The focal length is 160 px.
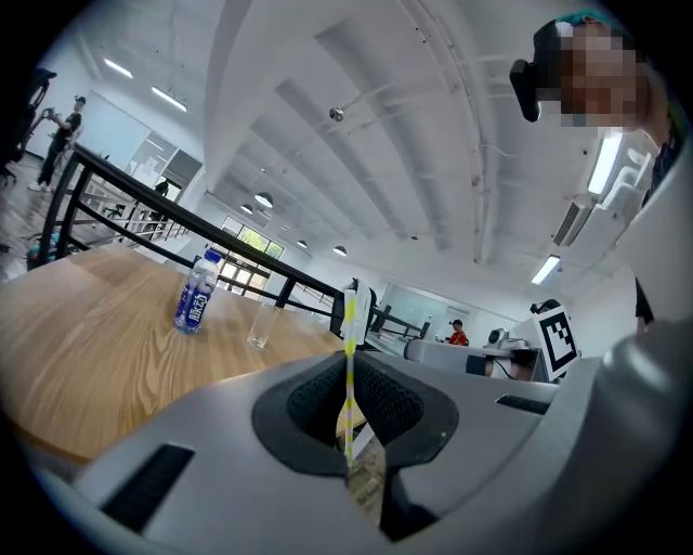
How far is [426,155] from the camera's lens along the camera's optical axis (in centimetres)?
238.0

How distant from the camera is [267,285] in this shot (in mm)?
6393

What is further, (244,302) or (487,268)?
(487,268)

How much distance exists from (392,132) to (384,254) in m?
4.253

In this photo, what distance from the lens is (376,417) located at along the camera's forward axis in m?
0.073

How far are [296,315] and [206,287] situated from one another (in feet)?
2.432

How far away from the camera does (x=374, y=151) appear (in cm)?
287.4

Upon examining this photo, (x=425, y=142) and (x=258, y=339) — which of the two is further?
(x=425, y=142)

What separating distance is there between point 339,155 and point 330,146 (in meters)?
0.280

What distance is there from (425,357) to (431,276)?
5.624 m

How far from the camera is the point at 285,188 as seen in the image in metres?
5.107

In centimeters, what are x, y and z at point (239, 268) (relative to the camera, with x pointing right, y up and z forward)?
(-467.9, 29.4, 630.6)

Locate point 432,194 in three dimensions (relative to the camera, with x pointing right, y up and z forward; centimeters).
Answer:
(186.7, 178.7, 318.0)

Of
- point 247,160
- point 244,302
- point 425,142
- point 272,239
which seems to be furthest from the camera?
point 272,239

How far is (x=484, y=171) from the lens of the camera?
1.773 metres

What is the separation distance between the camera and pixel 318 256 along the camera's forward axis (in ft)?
22.369

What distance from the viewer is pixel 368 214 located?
16.840 ft

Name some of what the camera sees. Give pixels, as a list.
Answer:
- pinched straw [349, 369]
